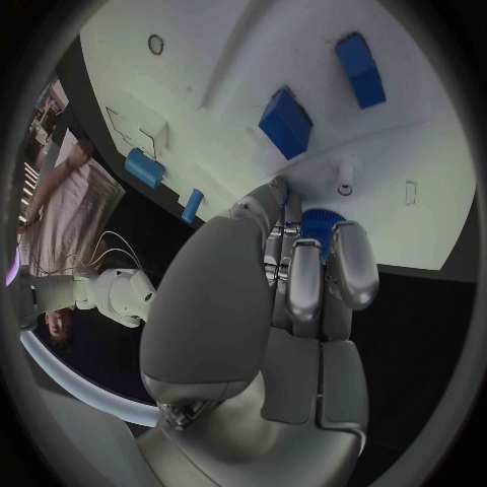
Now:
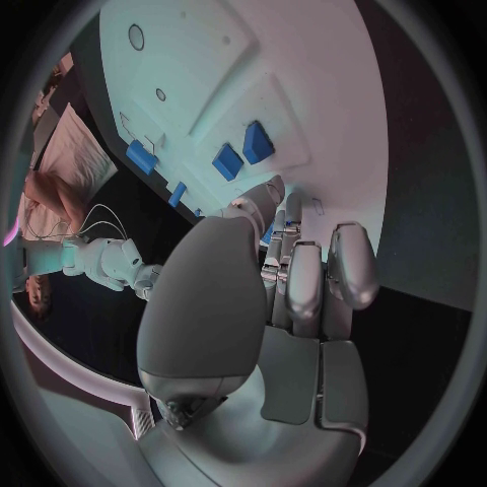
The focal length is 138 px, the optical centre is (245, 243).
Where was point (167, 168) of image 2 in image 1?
[177, 177]
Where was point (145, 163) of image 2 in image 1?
[148, 175]
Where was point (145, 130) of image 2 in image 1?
[140, 122]
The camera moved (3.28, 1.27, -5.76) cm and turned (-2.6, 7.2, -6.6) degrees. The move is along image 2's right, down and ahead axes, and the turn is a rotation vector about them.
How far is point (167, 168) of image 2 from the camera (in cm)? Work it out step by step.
Match in image 1: (177, 177)
Lens distortion: too large to triangulate
Depth ~ 23.5 cm
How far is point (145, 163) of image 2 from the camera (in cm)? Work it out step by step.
Match in image 1: (148, 175)
Lens distortion: too large to triangulate
Depth ~ 19.9 cm
